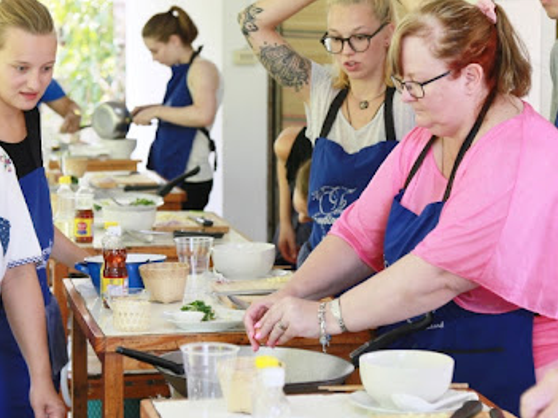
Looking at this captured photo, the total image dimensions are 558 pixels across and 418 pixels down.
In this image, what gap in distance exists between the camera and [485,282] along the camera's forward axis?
2572mm

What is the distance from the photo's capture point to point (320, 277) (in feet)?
10.0

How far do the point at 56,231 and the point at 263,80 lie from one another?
4158 millimetres

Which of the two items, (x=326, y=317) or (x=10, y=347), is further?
(x=10, y=347)

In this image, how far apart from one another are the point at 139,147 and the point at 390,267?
8.63 m

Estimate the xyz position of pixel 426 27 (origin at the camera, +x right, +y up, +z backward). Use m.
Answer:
(0.31, 0.38, -2.66)

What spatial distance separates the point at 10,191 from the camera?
9.48 feet

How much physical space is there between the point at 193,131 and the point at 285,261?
164cm

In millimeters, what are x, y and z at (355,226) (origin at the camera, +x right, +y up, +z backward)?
(179, -41, -3011)

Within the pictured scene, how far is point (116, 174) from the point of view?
6.74m

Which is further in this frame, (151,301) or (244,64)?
(244,64)

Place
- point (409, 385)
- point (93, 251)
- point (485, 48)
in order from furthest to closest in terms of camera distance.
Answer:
point (93, 251)
point (485, 48)
point (409, 385)

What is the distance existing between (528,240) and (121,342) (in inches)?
39.3

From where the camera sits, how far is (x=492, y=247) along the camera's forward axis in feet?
8.39

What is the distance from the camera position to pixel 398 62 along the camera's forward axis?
2717 millimetres

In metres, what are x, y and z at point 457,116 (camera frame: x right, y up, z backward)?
(0.37, 0.19, -2.69)

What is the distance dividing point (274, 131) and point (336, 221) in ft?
15.3

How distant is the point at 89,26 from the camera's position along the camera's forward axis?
13671mm

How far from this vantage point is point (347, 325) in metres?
2.67

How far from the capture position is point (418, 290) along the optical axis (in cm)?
260

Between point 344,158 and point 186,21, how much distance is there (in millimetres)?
3817

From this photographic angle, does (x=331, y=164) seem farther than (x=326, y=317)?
Yes

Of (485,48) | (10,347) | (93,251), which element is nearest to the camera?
(485,48)
